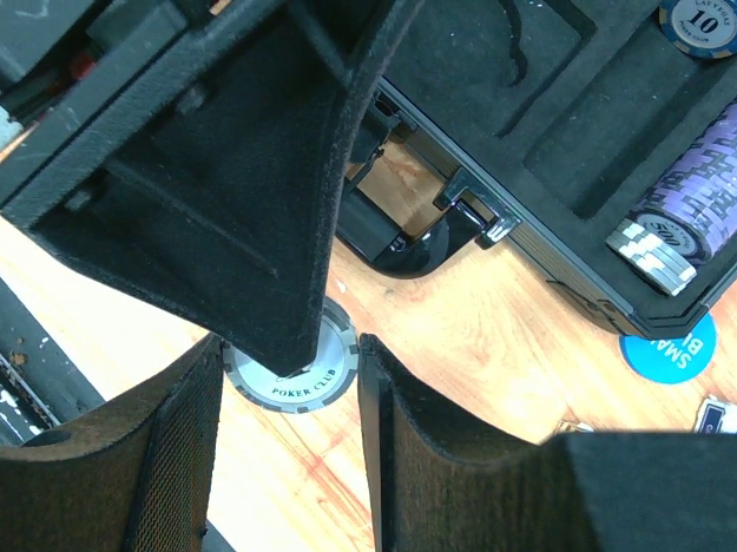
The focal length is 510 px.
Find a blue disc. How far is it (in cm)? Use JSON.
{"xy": [666, 362], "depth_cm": 27.0}
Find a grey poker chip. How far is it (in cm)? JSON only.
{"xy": [295, 394], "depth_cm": 15.0}
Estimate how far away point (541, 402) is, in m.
0.275
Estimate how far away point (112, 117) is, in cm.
8.0
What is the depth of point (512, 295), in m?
0.275
